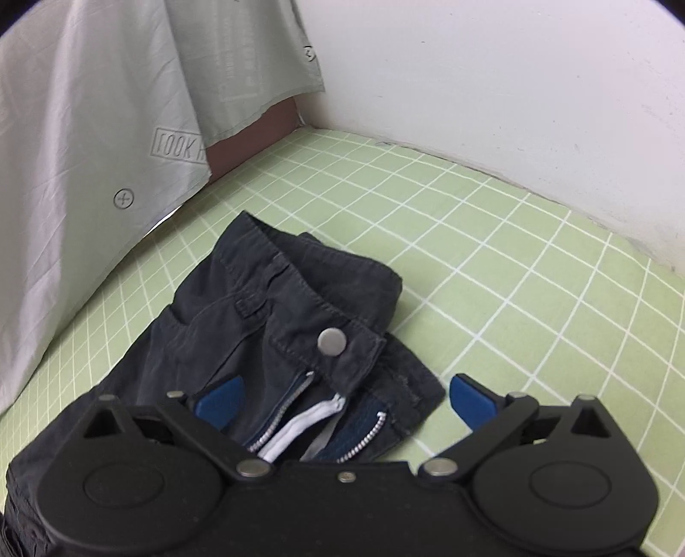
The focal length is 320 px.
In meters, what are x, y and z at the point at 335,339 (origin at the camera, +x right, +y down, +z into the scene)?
(-0.009, 0.024, 0.184)

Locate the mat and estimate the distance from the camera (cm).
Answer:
[514, 257], 23.1 cm

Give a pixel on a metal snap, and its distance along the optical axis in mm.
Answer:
[332,342], 184 mm

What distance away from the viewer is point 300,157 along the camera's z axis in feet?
1.410

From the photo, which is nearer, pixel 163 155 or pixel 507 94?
pixel 507 94

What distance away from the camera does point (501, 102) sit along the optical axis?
0.749 ft

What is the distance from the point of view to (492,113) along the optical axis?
0.246 meters

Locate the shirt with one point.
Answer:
(86, 150)

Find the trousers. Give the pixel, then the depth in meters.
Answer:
[300, 309], 0.188 meters

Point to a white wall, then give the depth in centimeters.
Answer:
(514, 86), 20.5 centimeters

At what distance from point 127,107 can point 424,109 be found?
1.154 feet

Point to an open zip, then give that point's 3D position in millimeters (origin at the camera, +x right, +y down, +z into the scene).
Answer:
[300, 420], at (-26, 64, 159)

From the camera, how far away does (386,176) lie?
1.120 feet

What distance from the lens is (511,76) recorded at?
0.653 feet

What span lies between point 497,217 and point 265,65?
36.2 centimetres

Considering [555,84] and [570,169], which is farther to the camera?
[570,169]

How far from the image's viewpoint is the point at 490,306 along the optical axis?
21.2 centimetres

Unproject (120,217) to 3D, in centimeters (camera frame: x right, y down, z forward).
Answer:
(-30.9, -11.0, 33.9)

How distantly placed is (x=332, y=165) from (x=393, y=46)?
0.572 feet

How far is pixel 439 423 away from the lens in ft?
0.572

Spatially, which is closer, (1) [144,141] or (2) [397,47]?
(2) [397,47]

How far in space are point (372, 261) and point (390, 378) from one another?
0.076 metres

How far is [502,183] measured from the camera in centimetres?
28.9
